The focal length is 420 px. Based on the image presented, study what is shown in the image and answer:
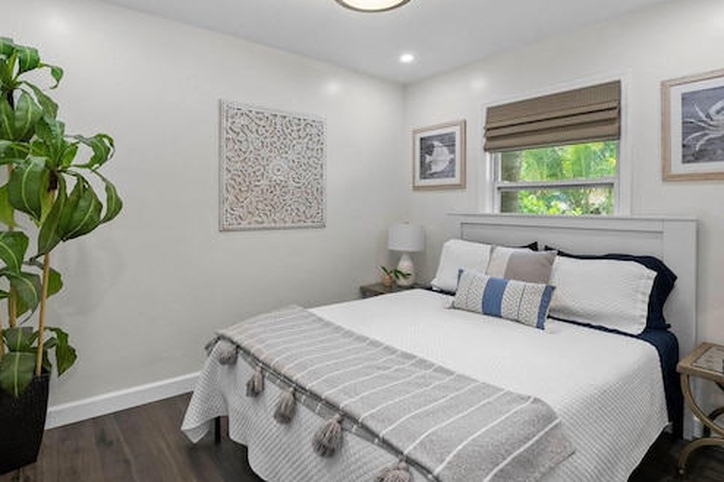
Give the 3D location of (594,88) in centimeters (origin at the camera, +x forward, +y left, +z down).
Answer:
(300, -158, -106)

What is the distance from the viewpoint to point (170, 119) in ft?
9.07

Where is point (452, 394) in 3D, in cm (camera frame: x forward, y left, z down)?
(156, -31, 53)

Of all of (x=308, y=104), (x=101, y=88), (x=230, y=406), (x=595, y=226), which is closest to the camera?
(x=230, y=406)

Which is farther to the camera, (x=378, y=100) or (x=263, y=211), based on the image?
(x=378, y=100)

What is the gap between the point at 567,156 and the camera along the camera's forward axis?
328 cm

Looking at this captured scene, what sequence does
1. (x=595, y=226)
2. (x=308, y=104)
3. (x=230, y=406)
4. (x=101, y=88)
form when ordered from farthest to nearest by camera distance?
(x=308, y=104) > (x=595, y=226) > (x=101, y=88) > (x=230, y=406)

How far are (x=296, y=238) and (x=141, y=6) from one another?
198 cm

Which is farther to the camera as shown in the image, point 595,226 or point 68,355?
point 595,226

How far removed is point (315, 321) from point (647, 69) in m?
2.59

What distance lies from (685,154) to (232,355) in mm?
2831

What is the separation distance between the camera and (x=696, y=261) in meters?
2.65

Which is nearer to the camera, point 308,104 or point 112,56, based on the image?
point 112,56

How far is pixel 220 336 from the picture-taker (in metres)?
2.23

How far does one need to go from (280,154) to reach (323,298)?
130cm

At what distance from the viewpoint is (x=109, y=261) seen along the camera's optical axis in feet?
8.44

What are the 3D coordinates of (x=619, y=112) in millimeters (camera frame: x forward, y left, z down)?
(2914, -1688, -863)

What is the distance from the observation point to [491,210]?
12.1ft

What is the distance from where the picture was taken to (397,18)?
110 inches

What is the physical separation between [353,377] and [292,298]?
1941 millimetres

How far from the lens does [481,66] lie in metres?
3.62

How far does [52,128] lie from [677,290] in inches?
139

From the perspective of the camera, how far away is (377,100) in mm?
4072
